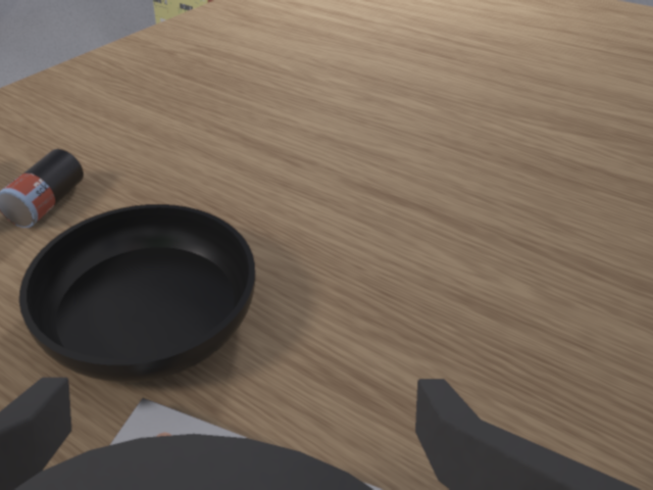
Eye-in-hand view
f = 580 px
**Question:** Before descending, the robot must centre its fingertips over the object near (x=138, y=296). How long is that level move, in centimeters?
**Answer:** 12.8

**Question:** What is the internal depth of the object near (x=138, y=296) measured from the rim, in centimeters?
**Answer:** 2.2

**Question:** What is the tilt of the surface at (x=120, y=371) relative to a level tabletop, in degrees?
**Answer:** 86

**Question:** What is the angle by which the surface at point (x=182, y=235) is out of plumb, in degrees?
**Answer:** 29

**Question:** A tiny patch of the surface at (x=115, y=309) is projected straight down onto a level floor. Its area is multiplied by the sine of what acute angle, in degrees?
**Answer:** 90

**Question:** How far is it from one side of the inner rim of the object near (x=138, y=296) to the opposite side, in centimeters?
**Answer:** 10.5

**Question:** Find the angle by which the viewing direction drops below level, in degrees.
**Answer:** 40

